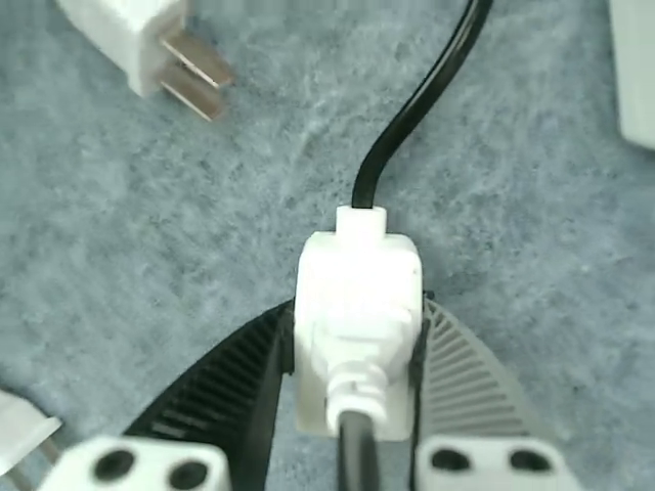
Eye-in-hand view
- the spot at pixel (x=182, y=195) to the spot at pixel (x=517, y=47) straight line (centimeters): 9
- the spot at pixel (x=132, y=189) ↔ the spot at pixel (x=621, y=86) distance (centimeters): 12
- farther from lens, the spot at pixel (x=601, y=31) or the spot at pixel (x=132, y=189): spot at pixel (x=132, y=189)
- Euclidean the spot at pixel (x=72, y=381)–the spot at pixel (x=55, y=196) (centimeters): 6
